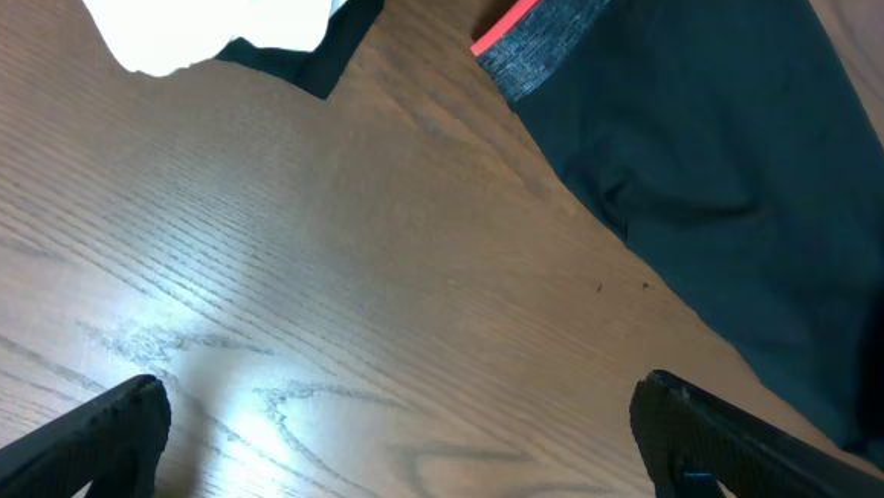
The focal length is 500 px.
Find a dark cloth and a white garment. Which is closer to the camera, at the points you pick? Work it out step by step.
Dark cloth: at (689, 109), depth: about 34.9 cm
White garment: at (176, 0), depth: about 24.5 cm
Compare the depths: 24.5 < 34.9
Closer: white garment
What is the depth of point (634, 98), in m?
0.342
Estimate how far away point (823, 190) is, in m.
0.375
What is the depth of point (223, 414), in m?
0.347
